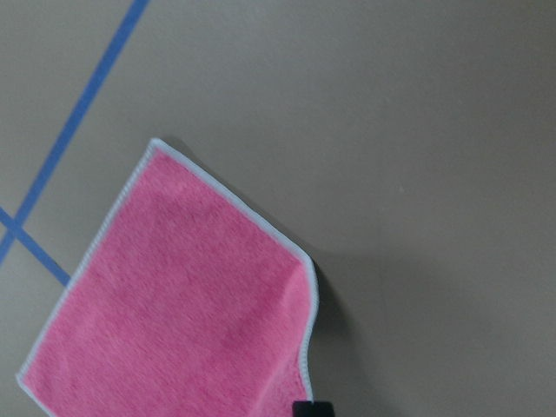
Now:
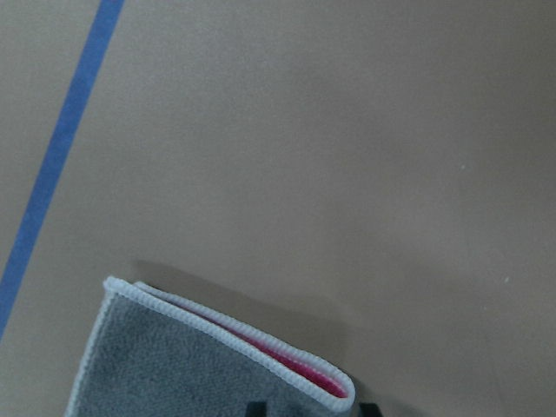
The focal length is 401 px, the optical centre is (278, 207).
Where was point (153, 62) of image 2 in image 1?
out of view
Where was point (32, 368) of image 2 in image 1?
[75, 185]
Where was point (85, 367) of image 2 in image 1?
[109, 186]
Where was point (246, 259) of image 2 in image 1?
[230, 138]
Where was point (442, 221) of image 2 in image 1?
[368, 138]
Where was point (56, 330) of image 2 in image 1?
[96, 161]
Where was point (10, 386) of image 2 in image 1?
[58, 194]
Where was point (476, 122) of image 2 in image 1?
[407, 71]
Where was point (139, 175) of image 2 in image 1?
[173, 63]
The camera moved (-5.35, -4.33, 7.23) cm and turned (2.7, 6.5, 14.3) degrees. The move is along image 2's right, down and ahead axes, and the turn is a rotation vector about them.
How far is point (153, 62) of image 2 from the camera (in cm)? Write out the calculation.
Same point in image 1: out of view, so can't triangulate
Depth ≈ 17.6 cm
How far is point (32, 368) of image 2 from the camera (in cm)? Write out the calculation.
Same point in image 1: (75, 185)
Lens distortion: small
Corrected for the turn = (75, 185) rotated by (-2.7, -6.5, -14.3) degrees = (18, 263)
Parallax in y = 263 - 368 = -105 px
Pixels from centre = 263 - 207 = 56 px
Depth = (focal length × move down - pixels from centre × move ahead) / parallax = (401 × (-4.33) - 56 × 7.23) / (-105) = (-1736.33 - 404.88) / (-105) = -2141.21 / (-105) = 20.4 cm
